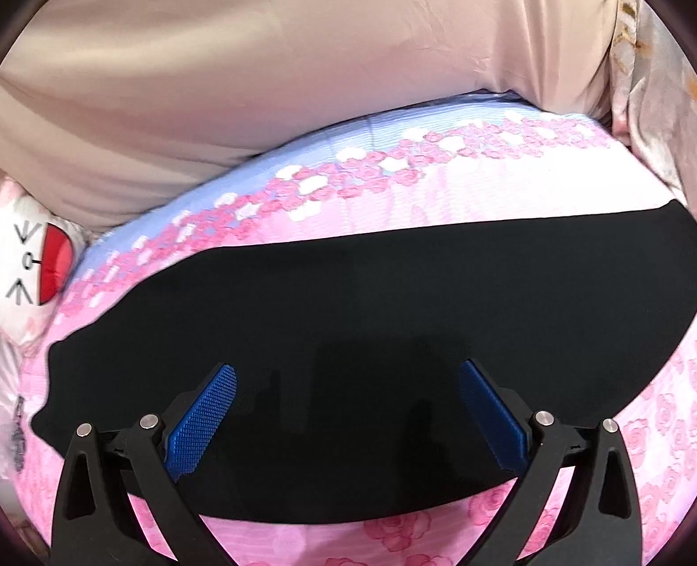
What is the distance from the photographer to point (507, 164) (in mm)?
264

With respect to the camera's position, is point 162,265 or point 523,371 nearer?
point 523,371

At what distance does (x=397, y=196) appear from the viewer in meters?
0.265

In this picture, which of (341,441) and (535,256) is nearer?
(341,441)

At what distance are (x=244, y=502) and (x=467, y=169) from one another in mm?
360

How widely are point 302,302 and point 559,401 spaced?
0.593 feet

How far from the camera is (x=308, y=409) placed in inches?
5.67

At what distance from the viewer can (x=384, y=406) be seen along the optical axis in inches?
5.38

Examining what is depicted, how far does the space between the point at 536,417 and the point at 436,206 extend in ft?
0.702

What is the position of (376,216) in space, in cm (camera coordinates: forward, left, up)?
(25.2, -2.6, 6.3)

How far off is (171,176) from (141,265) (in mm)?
172

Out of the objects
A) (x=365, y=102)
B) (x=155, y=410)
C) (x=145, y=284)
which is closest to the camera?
(x=155, y=410)

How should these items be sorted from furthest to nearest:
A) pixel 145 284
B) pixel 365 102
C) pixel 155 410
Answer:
pixel 365 102 > pixel 145 284 > pixel 155 410

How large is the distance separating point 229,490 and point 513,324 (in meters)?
0.202

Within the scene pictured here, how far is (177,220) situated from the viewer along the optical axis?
36.9 centimetres

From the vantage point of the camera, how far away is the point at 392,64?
273 mm

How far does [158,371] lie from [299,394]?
0.428 feet

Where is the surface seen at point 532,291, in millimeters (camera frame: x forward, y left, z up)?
(155, -125, -6)

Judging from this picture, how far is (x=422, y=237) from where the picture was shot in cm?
20.5

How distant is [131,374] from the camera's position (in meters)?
0.179

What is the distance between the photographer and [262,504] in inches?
4.36

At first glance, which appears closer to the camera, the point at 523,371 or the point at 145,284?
the point at 523,371

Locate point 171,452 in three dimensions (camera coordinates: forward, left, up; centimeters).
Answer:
(5.4, 5.0, -4.9)
